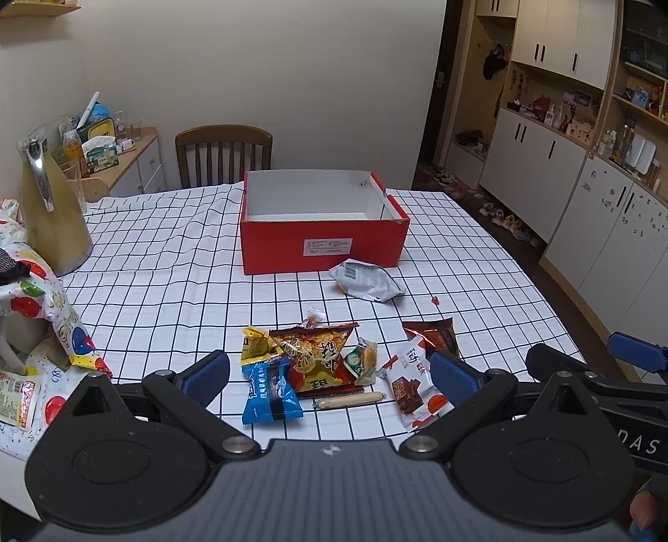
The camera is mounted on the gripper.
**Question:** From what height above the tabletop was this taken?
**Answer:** It's 0.35 m up.

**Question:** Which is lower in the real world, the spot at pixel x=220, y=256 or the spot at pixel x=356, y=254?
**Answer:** The spot at pixel x=220, y=256 is lower.

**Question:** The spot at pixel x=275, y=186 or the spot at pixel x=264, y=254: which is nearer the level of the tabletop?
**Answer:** It's the spot at pixel x=264, y=254.

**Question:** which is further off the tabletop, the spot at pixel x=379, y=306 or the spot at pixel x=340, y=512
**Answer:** It's the spot at pixel x=340, y=512.

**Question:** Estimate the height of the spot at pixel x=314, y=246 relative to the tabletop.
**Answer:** It's 0.06 m up.

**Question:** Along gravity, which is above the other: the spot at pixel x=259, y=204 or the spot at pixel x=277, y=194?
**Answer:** The spot at pixel x=277, y=194 is higher.

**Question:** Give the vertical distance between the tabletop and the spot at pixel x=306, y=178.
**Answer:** It's 0.09 m up.

